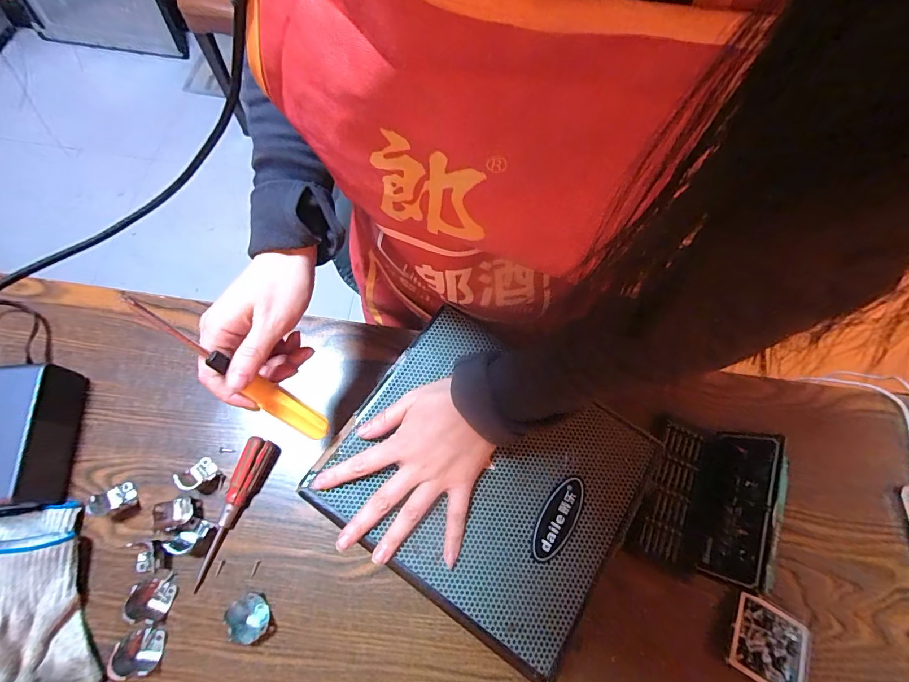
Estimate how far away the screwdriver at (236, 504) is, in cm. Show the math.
Opposite edges: (273, 443), (193, 593)
Actual size across the line of sight ~ 16.0 cm
Size in pixels = sqrt((273 - 193)**2 + (593 - 443)**2) = 170 px
Focal length ~ 410 px
Distance = focal length * actual size / size in pixels = 410 * 16.0 / 170 = 38.6 cm
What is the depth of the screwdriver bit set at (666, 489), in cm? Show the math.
Opposite edges: (693, 428), (657, 566)
Actual size across the line of sight ~ 14.6 cm
Size in pixels = sqrt((693 - 657)**2 + (566 - 428)**2) = 143 px
Distance = focal length * actual size / size in pixels = 410 * 14.6 / 143 = 41.9 cm
